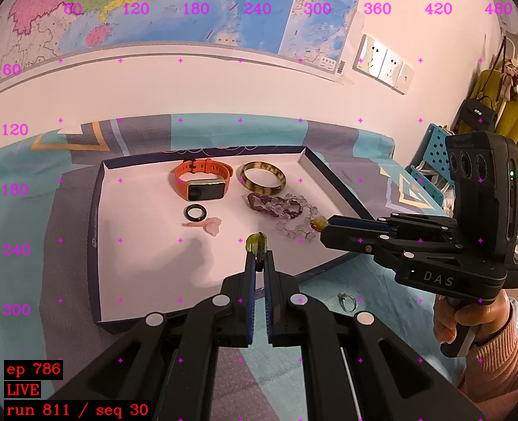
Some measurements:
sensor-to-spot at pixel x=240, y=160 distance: 28.9 cm
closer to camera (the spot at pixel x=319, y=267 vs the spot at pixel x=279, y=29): the spot at pixel x=319, y=267
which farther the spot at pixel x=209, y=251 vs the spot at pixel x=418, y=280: the spot at pixel x=209, y=251
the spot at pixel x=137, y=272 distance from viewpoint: 15.7 cm
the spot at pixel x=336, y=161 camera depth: 37.9 cm
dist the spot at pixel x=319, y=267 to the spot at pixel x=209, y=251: 10.1 cm
